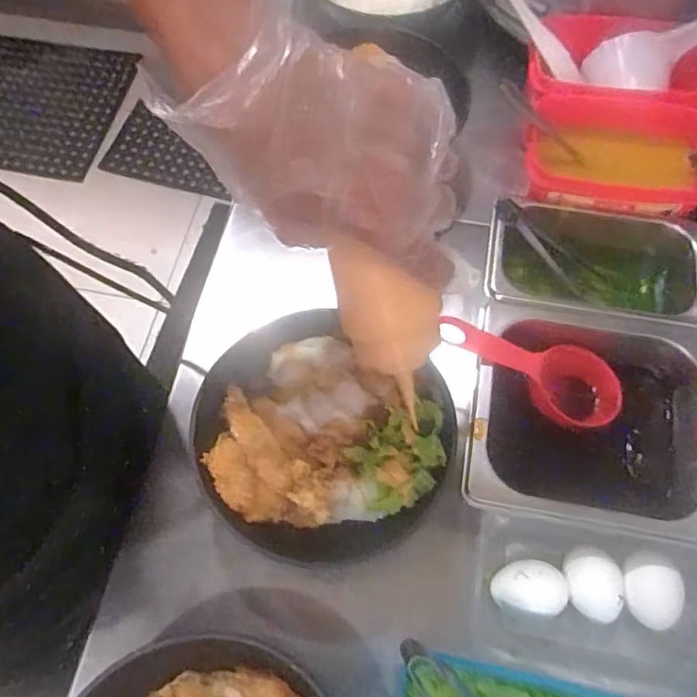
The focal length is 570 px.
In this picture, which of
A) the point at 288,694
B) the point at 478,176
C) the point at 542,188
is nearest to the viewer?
the point at 288,694

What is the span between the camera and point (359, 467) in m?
0.409

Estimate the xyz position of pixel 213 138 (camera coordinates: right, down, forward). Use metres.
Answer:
(-0.058, -0.090, 0.248)

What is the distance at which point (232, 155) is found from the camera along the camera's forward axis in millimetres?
256

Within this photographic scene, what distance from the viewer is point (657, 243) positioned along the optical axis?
49.6 cm

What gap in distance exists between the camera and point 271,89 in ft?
0.787

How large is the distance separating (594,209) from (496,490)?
10.51 inches

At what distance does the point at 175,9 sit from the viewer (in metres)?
0.251

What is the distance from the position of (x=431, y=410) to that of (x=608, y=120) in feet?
1.074

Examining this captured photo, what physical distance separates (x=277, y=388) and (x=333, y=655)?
198 mm

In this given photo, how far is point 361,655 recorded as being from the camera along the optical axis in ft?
1.355

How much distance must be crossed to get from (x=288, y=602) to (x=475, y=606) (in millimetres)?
145

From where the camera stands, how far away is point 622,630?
0.405m

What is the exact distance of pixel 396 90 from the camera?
26.8 centimetres

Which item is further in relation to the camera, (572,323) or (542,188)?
(542,188)

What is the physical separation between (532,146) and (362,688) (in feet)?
1.472

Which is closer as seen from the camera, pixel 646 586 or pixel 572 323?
pixel 646 586

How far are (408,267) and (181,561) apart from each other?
28.7 centimetres

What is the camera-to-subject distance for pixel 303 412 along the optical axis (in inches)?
16.27

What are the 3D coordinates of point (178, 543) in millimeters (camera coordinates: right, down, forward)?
(-131, 150, 440)

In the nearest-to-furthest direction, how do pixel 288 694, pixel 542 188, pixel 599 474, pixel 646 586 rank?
1. pixel 288 694
2. pixel 646 586
3. pixel 599 474
4. pixel 542 188

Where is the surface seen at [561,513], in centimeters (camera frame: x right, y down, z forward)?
(14.3, 11.1, 38.3)

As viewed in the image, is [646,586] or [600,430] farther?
[600,430]
